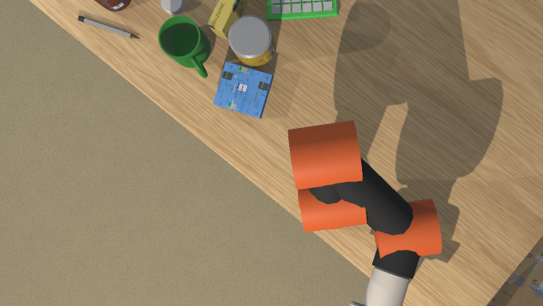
[request] The spot at pixel (x=322, y=302) closer than the box at (x=227, y=10)?
[reply] No.
[request] Find the distance between the pencil at (x=106, y=27) and the mug at (x=183, y=41).
[reply] 5.9 inches.
[request] what is distance between the spot at pixel (x=165, y=34) and the box at (x=227, y=10)
[reply] 4.7 inches.
[request] What depth would a depth sensor at the camera report for the spot at pixel (x=319, y=243)?
[reply] 75.0 inches.
